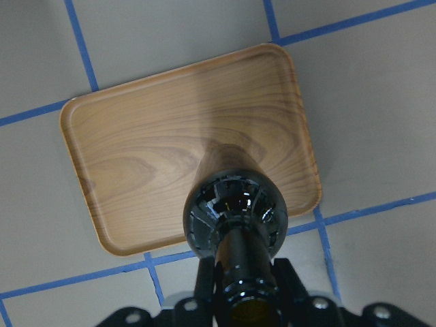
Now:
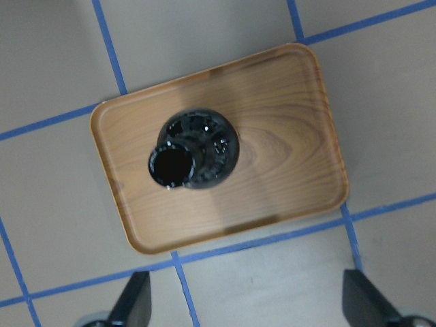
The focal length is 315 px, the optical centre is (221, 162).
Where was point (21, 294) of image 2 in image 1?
out of view
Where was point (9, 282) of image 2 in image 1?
out of view
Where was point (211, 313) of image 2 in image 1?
out of view
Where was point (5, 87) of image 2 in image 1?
out of view
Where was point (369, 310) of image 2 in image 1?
on the gripper
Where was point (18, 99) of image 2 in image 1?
out of view
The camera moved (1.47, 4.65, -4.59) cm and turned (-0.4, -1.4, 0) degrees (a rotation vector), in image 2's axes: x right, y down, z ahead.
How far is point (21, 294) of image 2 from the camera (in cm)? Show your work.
Match in image 1: out of view, so can't triangulate
Estimated depth: about 50.7 cm
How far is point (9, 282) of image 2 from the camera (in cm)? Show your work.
Match in image 1: out of view, so can't triangulate
Estimated depth: about 50.6 cm
